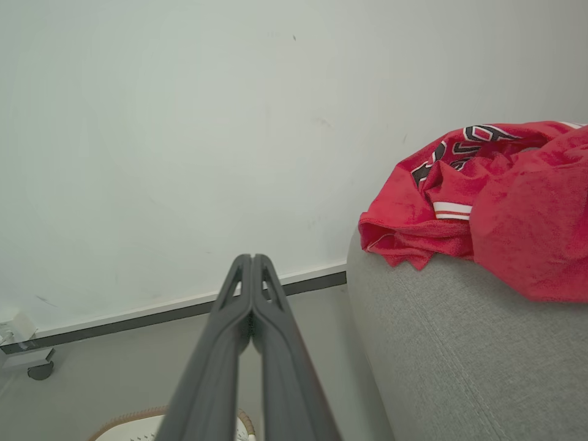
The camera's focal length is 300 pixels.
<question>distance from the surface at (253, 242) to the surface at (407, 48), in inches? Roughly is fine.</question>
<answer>20in</answer>
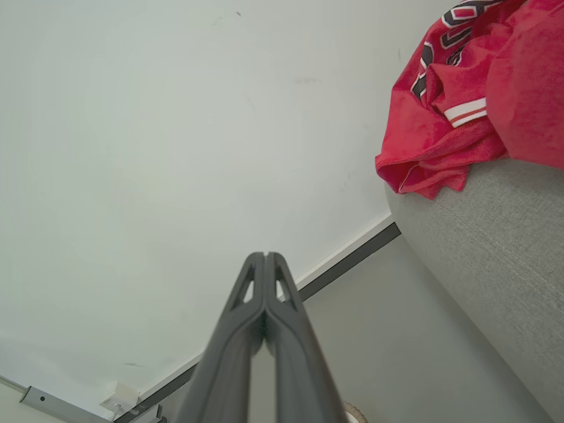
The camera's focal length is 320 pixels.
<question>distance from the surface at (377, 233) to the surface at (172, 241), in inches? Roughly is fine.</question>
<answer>19in</answer>
